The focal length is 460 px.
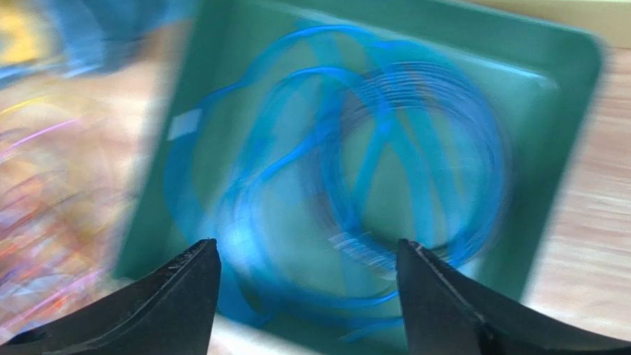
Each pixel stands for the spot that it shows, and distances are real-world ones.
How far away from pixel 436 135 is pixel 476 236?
6.2cm

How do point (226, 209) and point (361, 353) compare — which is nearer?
point (361, 353)

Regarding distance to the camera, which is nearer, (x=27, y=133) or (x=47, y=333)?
(x=47, y=333)

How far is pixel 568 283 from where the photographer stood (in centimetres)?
25.8

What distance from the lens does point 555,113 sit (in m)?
0.253

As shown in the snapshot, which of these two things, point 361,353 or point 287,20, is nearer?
point 361,353

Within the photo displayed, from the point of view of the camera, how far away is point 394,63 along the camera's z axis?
10.79 inches

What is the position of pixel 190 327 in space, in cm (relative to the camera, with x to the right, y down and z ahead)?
(-3.1, 3.8, 11.2)

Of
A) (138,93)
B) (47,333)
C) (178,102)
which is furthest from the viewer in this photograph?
(138,93)

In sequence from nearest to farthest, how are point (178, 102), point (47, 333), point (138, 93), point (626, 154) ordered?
point (47, 333) → point (178, 102) → point (626, 154) → point (138, 93)

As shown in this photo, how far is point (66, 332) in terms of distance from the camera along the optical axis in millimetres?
74

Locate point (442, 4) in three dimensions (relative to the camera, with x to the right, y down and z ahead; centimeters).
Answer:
(6.1, -8.2, 22.2)

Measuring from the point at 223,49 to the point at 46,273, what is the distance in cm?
17.6

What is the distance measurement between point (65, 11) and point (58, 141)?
109 mm

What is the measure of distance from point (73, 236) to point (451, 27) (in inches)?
10.07

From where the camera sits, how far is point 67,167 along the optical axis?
308mm

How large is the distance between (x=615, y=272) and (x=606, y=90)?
10.3 centimetres

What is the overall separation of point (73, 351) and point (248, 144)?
0.233 m

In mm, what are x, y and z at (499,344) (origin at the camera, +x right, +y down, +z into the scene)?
(27, 25, 67)

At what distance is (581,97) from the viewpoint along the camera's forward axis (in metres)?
0.223

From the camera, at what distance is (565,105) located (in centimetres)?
24.4

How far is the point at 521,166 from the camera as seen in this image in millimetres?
257

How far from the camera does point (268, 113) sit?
287mm
